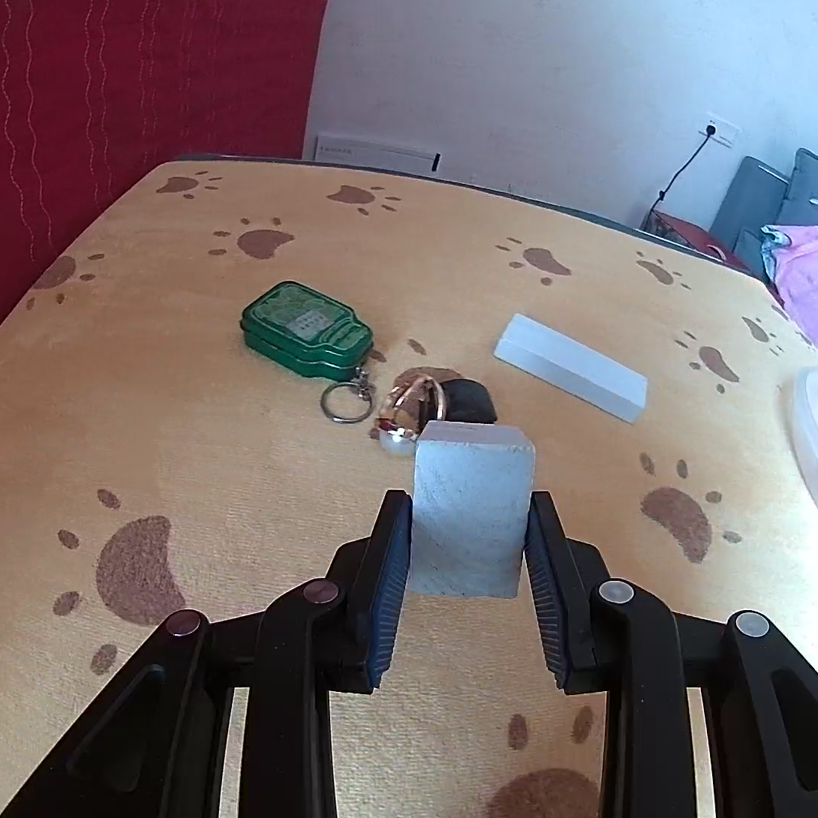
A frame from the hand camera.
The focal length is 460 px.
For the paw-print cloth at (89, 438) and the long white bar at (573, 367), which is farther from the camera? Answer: The long white bar.
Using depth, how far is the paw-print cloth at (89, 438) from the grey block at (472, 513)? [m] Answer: ~0.174 metres.
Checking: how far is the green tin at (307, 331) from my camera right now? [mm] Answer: ~213 millimetres.
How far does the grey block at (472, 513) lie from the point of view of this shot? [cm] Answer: ~11.2 centimetres.
